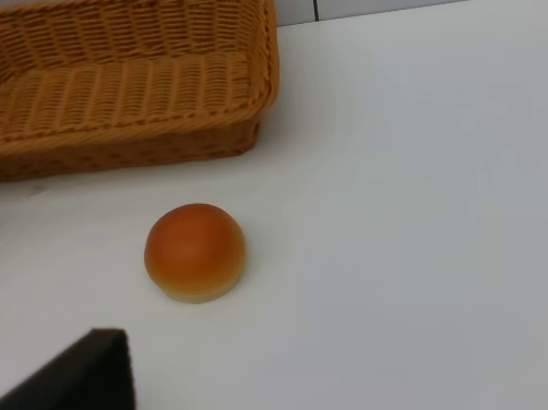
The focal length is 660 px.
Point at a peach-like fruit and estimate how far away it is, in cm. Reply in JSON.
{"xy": [194, 252], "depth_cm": 42.2}
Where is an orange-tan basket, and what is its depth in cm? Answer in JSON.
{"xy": [120, 135], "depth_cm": 47.6}
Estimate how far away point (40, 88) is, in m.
0.61
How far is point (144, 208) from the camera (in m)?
0.51
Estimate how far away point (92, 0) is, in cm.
58.7
